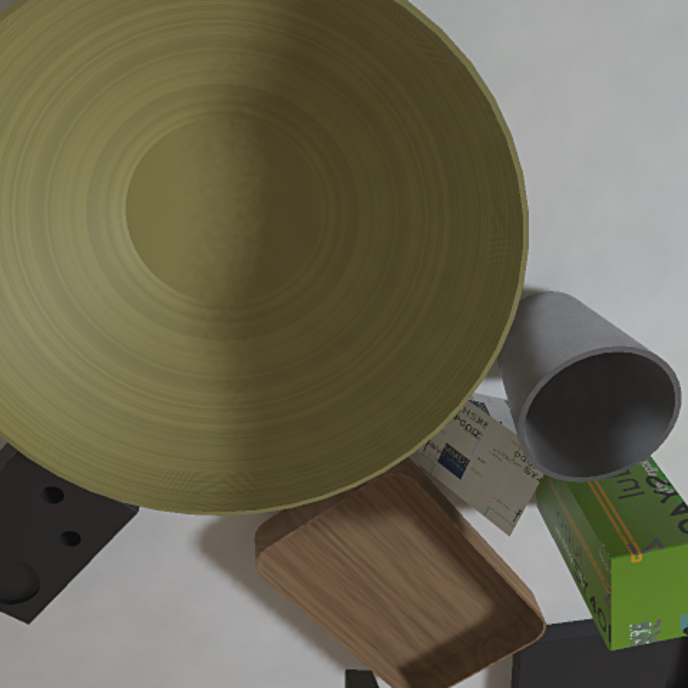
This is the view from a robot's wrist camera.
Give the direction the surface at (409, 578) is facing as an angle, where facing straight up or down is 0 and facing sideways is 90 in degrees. 0
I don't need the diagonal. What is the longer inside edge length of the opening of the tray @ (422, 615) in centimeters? 18.5
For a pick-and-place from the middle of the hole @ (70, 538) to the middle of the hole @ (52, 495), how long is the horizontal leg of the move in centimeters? 3.3
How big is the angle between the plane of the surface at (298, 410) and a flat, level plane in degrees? 43
